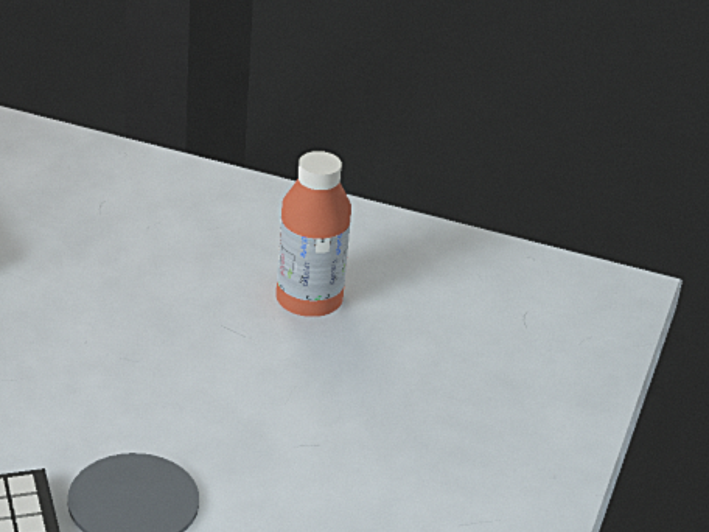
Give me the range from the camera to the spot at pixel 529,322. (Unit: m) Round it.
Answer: 1.4m
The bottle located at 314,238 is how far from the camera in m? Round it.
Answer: 1.3m
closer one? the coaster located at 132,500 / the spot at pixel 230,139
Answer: the coaster located at 132,500
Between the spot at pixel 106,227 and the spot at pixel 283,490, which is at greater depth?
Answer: the spot at pixel 106,227
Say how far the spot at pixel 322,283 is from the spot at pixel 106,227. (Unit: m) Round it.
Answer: 0.2m
